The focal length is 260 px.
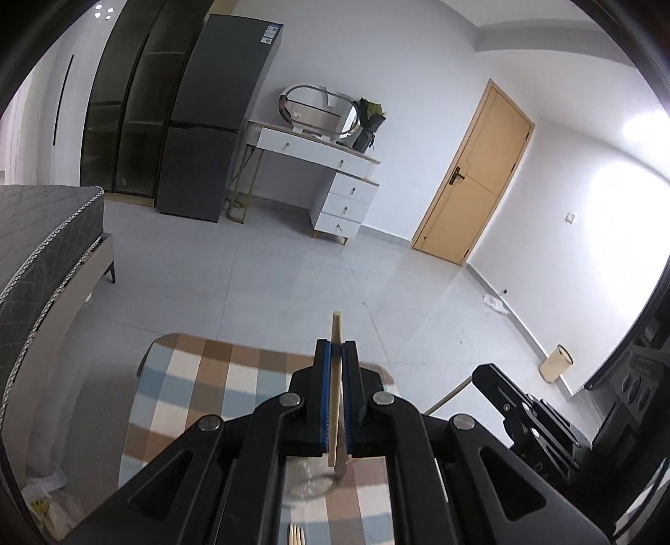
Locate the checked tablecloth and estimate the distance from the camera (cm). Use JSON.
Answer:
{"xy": [197, 377], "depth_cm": 43.9}

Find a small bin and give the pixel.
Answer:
(556, 363)

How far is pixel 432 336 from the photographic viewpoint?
5.005 ft

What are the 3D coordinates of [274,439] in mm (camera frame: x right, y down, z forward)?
(-16, 42, 60)

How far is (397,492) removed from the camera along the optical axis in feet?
0.145

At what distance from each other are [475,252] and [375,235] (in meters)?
1.489

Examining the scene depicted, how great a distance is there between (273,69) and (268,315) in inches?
72.27

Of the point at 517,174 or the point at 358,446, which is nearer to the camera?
the point at 358,446

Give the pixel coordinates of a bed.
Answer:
(38, 243)

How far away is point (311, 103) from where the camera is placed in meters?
1.651

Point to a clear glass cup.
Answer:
(308,482)

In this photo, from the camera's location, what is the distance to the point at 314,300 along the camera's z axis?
1.388 metres

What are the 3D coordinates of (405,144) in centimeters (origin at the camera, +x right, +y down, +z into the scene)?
(64.9, -128.4, 203.4)

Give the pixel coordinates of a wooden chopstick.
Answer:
[335,394]

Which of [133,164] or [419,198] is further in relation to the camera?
[419,198]

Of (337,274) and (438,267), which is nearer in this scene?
(337,274)

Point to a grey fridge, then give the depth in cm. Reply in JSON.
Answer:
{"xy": [210, 122], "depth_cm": 119.1}

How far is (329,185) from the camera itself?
1.761m

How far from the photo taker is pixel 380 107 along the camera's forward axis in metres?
1.603

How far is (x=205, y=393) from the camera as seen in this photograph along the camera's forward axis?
1.384 ft

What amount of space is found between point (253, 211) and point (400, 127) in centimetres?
147.8

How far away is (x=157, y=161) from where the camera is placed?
1.287 metres

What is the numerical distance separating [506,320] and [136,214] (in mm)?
3434
